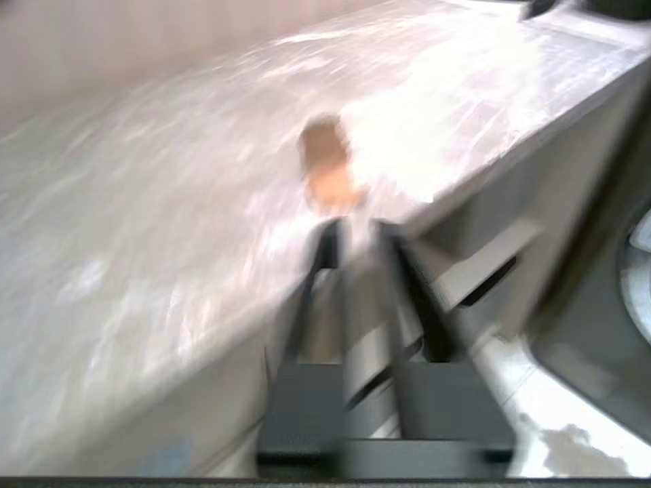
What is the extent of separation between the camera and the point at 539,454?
1.102 meters

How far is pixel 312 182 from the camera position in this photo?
484mm

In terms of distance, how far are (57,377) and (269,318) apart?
16.1 cm

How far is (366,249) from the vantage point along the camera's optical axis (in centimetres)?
39.2

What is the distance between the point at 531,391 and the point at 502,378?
0.261 feet

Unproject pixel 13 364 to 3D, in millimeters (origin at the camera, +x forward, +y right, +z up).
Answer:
(326, -236, -91)

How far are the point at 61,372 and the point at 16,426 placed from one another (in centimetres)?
4.3

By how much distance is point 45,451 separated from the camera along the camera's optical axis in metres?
0.278

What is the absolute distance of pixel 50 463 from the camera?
0.281 m

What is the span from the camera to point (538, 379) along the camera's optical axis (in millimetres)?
1243

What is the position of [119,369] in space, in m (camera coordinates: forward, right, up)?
(0.319, -0.152, -0.092)

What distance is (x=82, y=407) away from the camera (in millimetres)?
298

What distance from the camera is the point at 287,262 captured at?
0.396 metres

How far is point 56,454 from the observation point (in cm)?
28.0

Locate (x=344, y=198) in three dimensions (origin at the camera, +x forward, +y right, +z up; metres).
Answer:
(0.459, 0.019, 0.047)

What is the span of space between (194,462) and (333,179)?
358 millimetres
